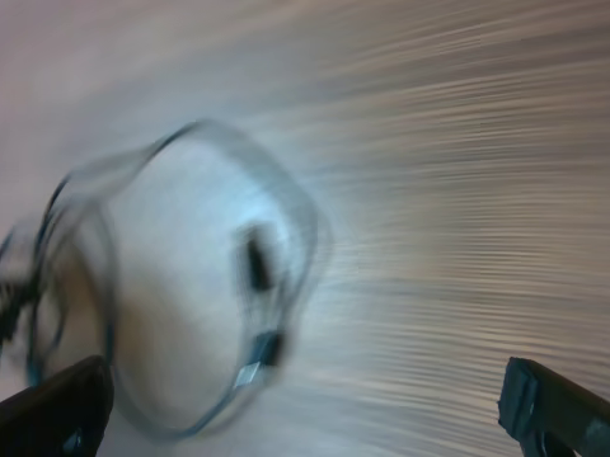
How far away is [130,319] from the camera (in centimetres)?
28.6

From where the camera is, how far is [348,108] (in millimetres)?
214

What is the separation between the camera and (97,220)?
315 mm

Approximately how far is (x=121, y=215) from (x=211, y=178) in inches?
3.48

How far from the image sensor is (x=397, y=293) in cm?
19.3

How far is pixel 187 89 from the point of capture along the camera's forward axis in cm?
27.7

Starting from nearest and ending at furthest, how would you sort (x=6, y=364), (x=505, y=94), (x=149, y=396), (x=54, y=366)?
(x=505, y=94), (x=149, y=396), (x=54, y=366), (x=6, y=364)

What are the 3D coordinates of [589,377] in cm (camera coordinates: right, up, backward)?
(10.7, -5.6, -15.2)

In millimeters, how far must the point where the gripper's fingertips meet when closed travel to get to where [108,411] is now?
48

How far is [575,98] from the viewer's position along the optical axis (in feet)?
0.532

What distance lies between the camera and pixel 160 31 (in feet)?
0.977

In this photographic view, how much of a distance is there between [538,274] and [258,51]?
0.195 meters

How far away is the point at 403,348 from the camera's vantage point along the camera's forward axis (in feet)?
0.619

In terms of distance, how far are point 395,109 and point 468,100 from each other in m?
0.034

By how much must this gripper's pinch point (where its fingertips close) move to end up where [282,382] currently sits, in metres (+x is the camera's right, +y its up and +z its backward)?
(-0.014, -0.048, -0.125)

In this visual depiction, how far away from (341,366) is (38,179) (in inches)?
12.51

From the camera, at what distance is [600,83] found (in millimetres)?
158

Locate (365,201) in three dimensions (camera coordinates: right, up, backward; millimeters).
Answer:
(30, 14, -205)

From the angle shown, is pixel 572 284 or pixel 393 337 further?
pixel 393 337

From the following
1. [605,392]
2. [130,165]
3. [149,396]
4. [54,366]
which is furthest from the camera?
[54,366]

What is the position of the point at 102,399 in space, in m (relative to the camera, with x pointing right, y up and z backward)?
(-0.045, -0.038, -0.092)

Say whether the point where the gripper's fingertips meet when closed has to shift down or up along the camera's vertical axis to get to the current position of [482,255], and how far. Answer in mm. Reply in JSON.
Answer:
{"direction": "up", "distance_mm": 23}

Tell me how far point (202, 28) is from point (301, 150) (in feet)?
0.404

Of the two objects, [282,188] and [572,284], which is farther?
[282,188]

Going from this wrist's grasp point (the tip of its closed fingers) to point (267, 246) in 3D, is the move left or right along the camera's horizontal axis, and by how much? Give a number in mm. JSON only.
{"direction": "left", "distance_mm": 23}

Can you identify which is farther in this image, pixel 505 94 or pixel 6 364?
pixel 6 364
